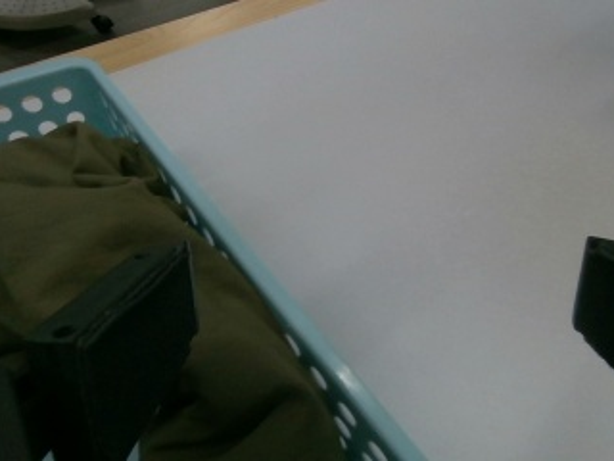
Please tell me the depth of the point at (553, 312) as seen from the camera.
A. 0.13 m
B. 0.23 m
C. 0.08 m
-> B. 0.23 m
In this image, which is closer: the point at (476, 47) or the point at (279, 385)?
A. the point at (279, 385)
B. the point at (476, 47)
-> A. the point at (279, 385)
which is deeper the point at (29, 85) or the point at (467, 200)
A. the point at (29, 85)
B. the point at (467, 200)
-> B. the point at (467, 200)
I'd like the distance from the camera to the point at (106, 152).
A. 0.66 m
B. 0.44 m
C. 0.19 m
D. 0.29 m
-> C. 0.19 m
Is the point at (309, 131) less than 0.2 m out from the lens?
A. No
B. Yes
-> A. No
